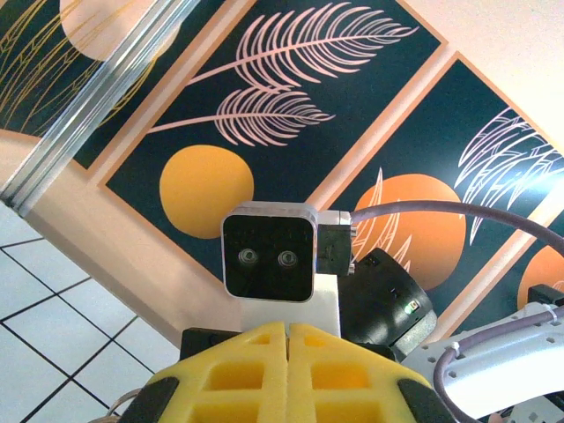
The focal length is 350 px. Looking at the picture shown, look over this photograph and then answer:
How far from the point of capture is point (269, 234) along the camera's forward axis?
5.93 inches

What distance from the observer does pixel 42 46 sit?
473 mm

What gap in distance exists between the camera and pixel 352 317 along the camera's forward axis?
0.760 feet

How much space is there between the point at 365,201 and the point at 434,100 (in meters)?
0.229

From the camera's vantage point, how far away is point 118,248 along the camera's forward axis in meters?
0.663

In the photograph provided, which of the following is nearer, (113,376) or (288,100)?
(113,376)

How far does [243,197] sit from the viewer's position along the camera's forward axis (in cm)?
66.2

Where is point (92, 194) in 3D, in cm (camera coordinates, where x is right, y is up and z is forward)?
(-35.6, 3.6, 65.5)

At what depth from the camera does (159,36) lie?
0.622 metres

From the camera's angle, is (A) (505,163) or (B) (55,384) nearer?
(B) (55,384)

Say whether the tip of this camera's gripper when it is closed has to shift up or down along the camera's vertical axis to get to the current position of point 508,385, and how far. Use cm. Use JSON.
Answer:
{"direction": "down", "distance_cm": 10.1}

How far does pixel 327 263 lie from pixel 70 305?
0.468 m

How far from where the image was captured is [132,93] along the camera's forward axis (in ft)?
2.106

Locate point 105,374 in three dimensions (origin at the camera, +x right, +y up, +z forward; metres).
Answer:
(-0.218, -0.200, 0.430)

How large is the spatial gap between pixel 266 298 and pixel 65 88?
0.589 metres

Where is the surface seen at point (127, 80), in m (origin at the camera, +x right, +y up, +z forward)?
(-0.279, 0.242, 0.631)

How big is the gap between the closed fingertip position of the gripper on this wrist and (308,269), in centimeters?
6.0

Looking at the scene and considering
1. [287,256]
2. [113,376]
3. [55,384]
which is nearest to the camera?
[287,256]

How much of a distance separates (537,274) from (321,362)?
0.794m

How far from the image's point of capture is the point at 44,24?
0.452 m

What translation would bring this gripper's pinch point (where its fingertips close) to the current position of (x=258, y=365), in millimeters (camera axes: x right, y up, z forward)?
(-6, 3, -23)

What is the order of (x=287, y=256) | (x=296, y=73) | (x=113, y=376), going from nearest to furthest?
(x=287, y=256) → (x=113, y=376) → (x=296, y=73)

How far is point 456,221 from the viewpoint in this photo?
2.200 ft

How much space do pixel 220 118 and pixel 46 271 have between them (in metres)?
0.379

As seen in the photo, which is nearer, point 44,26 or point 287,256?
point 287,256

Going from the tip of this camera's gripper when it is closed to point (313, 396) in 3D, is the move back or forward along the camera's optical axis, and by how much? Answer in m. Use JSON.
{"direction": "back", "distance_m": 0.034}

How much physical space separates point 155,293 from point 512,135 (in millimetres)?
747
